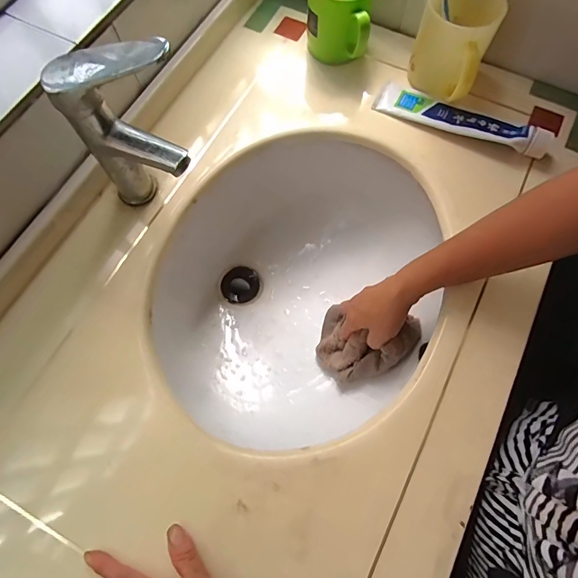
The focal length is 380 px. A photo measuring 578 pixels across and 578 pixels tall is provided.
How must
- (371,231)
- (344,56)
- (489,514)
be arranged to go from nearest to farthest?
(489,514), (344,56), (371,231)

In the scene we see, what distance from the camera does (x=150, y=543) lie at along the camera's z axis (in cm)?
35.6

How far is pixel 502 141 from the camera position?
0.466 metres

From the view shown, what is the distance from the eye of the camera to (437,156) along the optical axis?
486 millimetres

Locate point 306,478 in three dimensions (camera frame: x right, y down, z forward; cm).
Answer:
(1.7, 17.9, 36.2)

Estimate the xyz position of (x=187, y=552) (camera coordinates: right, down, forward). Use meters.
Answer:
(-0.087, 0.228, 0.331)

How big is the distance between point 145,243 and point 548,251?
464 millimetres

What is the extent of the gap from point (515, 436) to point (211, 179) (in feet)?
1.482

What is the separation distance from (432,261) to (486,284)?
0.264 feet

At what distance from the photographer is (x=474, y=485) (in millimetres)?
359

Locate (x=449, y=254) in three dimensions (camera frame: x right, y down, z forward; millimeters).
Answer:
(156, -34, 371)

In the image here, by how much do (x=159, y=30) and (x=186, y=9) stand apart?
0.056 m

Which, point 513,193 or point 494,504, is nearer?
point 494,504

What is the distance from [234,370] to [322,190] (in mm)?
309

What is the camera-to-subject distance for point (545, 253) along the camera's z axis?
0.346 m

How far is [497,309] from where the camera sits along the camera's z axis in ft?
1.344

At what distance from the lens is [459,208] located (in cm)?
46.0

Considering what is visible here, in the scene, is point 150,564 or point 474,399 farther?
point 474,399

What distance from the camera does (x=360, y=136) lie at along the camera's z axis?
0.496 meters

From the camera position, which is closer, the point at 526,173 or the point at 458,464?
the point at 458,464

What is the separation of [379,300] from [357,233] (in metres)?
0.199

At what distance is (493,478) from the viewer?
14.70 inches

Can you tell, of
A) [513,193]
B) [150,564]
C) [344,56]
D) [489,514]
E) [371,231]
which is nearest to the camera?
[150,564]
